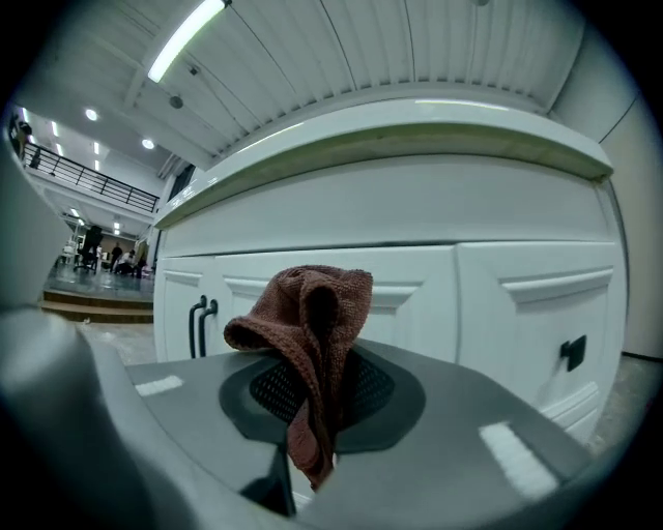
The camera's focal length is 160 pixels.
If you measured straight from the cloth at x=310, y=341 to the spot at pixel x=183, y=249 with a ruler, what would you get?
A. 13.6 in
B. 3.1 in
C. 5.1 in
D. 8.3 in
A. 13.6 in

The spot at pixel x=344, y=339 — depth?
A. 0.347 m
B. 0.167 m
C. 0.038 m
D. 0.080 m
D. 0.080 m

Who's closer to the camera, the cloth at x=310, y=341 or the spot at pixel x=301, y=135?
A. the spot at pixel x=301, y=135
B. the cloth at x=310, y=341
B. the cloth at x=310, y=341

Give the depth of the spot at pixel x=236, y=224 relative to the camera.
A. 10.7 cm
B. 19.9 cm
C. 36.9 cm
B. 19.9 cm

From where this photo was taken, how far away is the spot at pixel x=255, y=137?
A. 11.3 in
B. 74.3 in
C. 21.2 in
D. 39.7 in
B. 74.3 in

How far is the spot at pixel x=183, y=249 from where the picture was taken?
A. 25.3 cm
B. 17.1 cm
A. 25.3 cm

